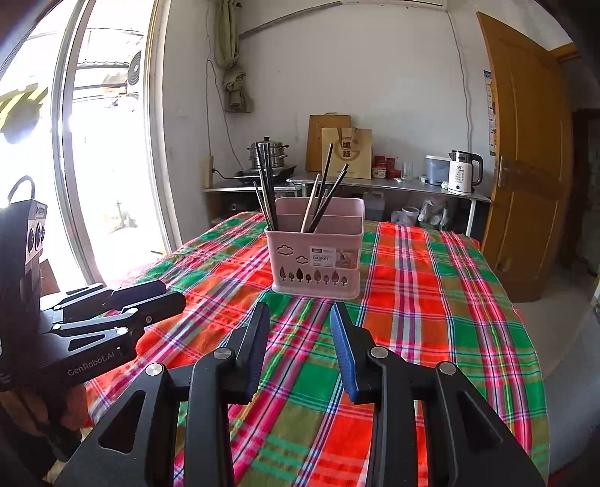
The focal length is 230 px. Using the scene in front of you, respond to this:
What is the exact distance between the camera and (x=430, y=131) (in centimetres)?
126.3

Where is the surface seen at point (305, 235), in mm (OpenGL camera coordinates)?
(10, 22, -327)

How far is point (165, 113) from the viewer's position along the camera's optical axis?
106.3cm

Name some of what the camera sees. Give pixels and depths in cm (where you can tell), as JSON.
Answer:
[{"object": "plaid tablecloth", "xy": [431, 300], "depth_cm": 32.9}, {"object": "pink utensil basket", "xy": [317, 259], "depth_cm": 34.2}, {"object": "bright window", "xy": [105, 150]}, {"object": "paper bag", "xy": [347, 152], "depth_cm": 130.2}]

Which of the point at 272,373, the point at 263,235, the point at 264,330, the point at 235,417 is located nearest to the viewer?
the point at 264,330

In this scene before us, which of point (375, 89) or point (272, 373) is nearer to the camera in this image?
point (272, 373)

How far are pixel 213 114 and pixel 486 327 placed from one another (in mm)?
1847

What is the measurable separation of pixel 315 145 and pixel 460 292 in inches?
59.00

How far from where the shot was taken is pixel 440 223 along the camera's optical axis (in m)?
1.367

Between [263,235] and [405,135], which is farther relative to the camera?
[405,135]

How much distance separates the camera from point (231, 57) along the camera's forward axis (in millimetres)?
1238

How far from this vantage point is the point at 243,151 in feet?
5.839

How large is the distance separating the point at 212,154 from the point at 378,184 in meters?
1.170

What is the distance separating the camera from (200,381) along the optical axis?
0.201 ft

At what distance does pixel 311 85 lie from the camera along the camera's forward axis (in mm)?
1412

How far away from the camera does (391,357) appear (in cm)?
7.4

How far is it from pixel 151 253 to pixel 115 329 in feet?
7.958

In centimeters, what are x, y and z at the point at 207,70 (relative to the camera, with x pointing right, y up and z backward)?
(-66.0, 132.4, -119.9)
